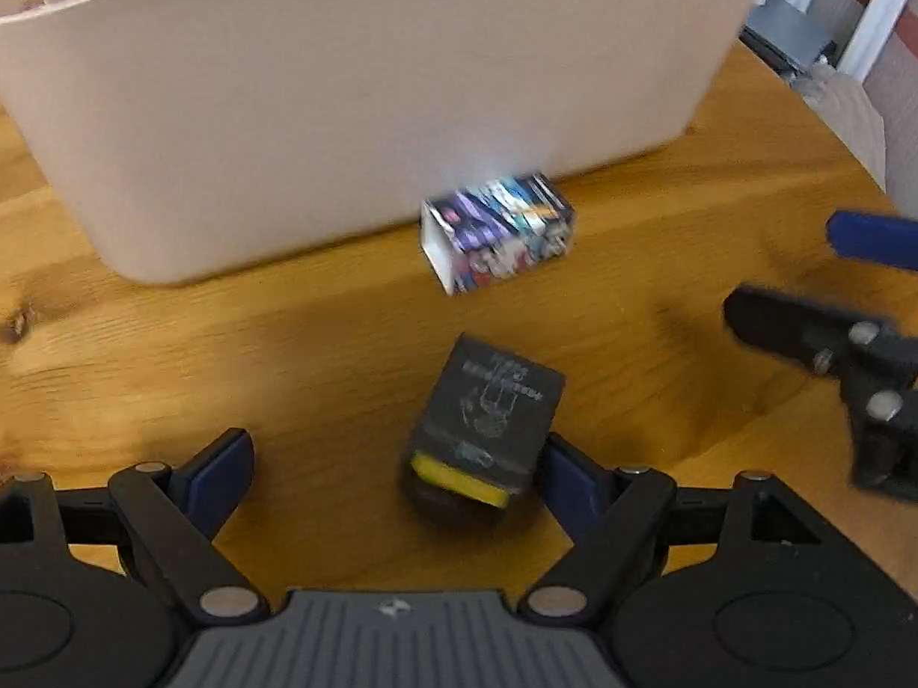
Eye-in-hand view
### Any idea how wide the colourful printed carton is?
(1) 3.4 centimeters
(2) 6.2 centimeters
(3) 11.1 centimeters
(1) 3.4 centimeters

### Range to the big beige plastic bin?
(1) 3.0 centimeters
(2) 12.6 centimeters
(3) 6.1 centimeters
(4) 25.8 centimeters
(2) 12.6 centimeters

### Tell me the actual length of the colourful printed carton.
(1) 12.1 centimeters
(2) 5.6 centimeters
(2) 5.6 centimeters

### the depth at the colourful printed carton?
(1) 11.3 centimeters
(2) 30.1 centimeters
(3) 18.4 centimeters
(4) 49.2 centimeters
(3) 18.4 centimeters

